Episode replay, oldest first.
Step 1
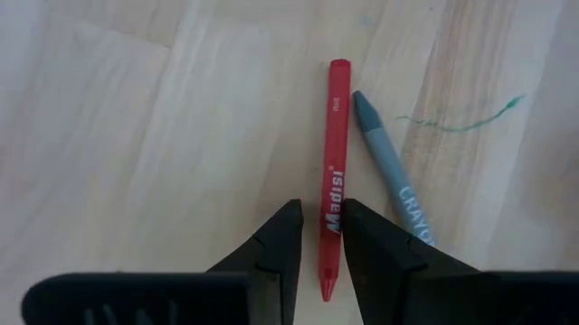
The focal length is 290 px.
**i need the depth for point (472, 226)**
11.4 centimetres

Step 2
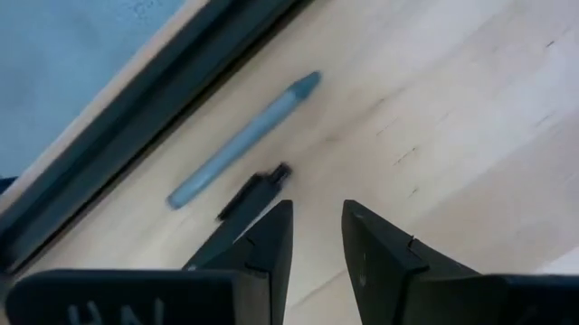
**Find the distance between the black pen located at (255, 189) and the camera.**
12.9 centimetres

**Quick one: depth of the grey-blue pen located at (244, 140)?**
12.5 centimetres

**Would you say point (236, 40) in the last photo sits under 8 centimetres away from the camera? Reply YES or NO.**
NO

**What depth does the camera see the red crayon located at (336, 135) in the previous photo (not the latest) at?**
10.2 centimetres

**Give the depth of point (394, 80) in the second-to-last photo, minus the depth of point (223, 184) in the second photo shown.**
-2.3 centimetres

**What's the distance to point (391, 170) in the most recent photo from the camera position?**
12.2 centimetres

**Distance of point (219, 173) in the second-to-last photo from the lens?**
10.7 centimetres

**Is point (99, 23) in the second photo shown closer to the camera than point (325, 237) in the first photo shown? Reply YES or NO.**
NO

